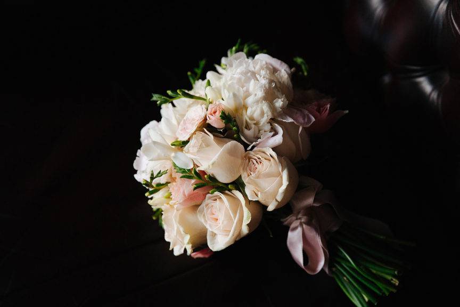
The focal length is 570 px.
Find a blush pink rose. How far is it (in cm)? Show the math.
Position in the image: (313, 111)
Endpoints: (289, 104), (339, 118)
Apparent span = √((339 - 289)² + (118 - 104)²) = 52 px
Real span ≈ 5.8 cm
Depth = focal length · real span / apparent span = 570 · 5.8 / 52 = 63.6 cm
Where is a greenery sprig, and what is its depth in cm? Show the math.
Position in the image: (204, 180)
Endpoints: (172, 166), (236, 189)
Apparent span = √((236 - 172)² + (189 - 166)²) = 68 px
Real span ≈ 7.0 cm
Depth = focal length · real span / apparent span = 570 · 7.0 / 68 = 58.7 cm
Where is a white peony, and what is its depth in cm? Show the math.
Position in the image: (252, 91)
Endpoints: (232, 55), (270, 128)
Apparent span = √((270 - 232)² + (128 - 55)²) = 82 px
Real span ≈ 8.5 cm
Depth = focal length · real span / apparent span = 570 · 8.5 / 82 = 59.1 cm
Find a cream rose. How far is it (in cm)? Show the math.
Position in the image: (228, 218)
Endpoints: (206, 228), (259, 203)
Apparent span = √((259 - 206)² + (228 - 203)²) = 59 px
Real span ≈ 6.0 cm
Depth = focal length · real span / apparent span = 570 · 6.0 / 59 = 58.0 cm
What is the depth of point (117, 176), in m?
0.827
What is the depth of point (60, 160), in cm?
84.0
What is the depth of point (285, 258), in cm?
71.3
